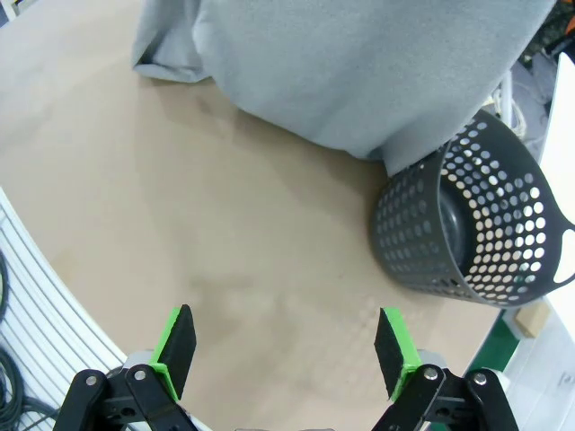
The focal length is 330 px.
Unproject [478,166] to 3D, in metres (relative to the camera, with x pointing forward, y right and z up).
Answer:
(0.458, 0.308, 0.092)

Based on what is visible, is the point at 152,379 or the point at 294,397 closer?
the point at 152,379

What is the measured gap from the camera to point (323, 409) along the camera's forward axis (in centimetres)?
41.9

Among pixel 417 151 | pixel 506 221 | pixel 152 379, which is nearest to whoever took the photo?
pixel 152 379

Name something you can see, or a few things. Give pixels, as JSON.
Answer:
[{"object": "pants", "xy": [358, 63]}]

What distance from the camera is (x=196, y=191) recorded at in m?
0.45

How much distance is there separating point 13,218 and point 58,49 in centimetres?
33.0

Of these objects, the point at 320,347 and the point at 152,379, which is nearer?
the point at 152,379

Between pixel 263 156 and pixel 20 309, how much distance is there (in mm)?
444

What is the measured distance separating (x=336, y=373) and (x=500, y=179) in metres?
0.39

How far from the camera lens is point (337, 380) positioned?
43.3 cm

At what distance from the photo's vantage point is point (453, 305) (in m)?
0.50

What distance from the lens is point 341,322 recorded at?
451mm

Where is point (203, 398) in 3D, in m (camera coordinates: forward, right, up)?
(0.389, -0.115, -0.238)

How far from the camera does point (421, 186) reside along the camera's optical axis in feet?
1.05

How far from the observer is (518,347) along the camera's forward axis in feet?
4.29

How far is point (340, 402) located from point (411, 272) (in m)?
0.22

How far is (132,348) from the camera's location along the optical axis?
383 mm
